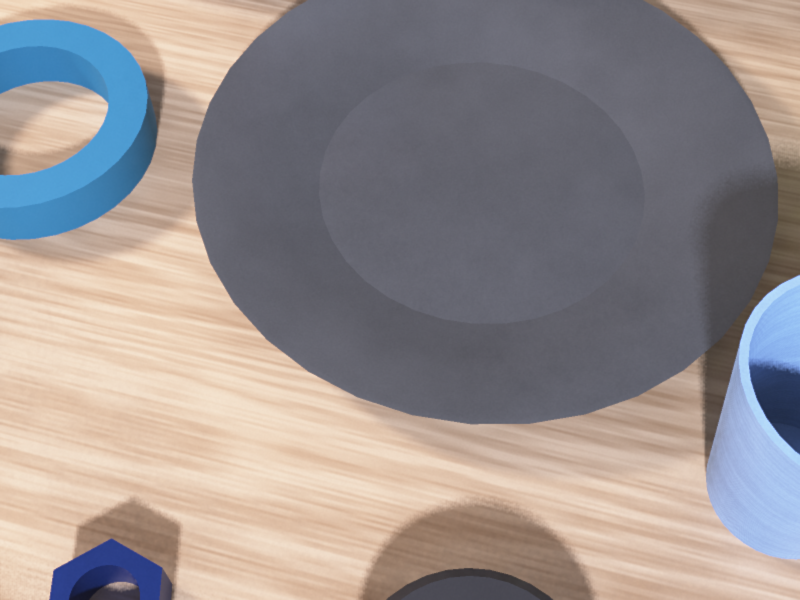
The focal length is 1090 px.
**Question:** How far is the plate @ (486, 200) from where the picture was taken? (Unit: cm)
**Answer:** 48.9

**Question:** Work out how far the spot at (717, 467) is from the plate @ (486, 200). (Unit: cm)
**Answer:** 16.0

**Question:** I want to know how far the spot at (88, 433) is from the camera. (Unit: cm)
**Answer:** 43.5

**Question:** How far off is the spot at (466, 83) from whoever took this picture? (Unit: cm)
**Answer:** 52.5

